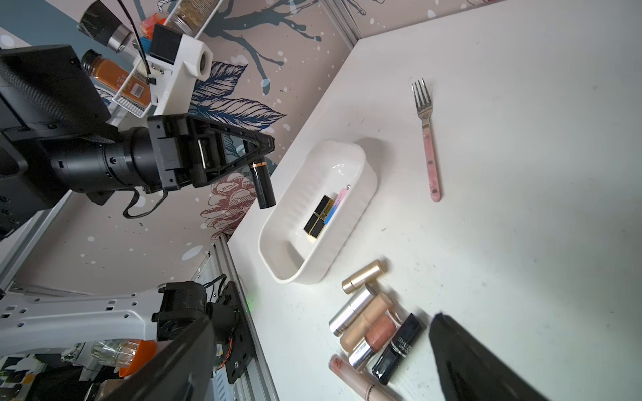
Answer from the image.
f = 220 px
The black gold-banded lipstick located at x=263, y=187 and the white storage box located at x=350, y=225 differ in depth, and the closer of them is the black gold-banded lipstick.
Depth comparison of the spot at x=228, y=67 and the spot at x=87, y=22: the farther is the spot at x=228, y=67.
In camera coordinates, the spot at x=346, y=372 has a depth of 0.270 m.
